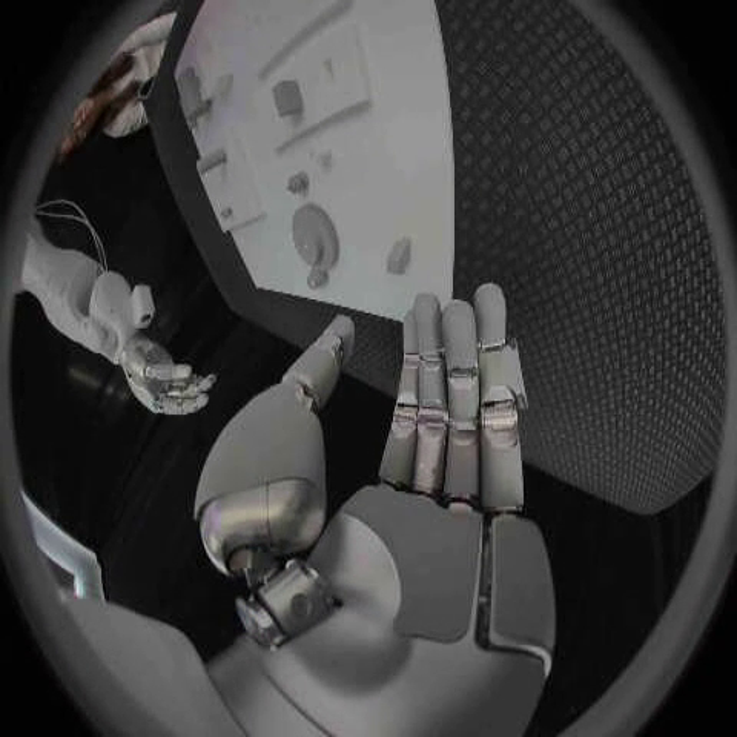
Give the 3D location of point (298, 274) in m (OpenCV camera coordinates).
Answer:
(-0.103, -0.107, 0.272)

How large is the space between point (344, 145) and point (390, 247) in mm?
81

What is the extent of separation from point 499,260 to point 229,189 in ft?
1.096

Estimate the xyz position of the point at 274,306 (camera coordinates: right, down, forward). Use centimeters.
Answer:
(-20.4, -10.5, 39.9)

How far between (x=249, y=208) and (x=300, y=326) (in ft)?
0.649

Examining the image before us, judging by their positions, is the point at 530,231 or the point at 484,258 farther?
the point at 484,258

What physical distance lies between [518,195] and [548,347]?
102mm

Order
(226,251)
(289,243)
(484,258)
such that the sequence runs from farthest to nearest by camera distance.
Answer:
(226,251)
(289,243)
(484,258)

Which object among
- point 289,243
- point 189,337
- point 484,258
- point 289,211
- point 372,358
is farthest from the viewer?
point 189,337

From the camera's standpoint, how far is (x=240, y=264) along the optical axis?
37.2 cm

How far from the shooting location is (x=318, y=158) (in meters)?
0.131

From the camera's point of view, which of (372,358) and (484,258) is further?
(372,358)

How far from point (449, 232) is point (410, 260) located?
1.61 inches

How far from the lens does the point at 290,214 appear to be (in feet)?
0.669

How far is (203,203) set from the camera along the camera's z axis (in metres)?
0.297

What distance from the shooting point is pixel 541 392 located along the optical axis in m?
0.164

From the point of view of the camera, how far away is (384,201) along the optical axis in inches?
5.71

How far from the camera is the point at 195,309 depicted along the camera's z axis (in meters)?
0.875

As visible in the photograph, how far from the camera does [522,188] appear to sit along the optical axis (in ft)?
0.292

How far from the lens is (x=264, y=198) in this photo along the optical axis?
0.206m

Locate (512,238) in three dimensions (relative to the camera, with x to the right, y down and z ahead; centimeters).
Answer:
(9.7, -7.2, 11.3)

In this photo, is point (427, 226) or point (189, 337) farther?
point (189, 337)

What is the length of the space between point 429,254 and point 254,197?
22.8 centimetres
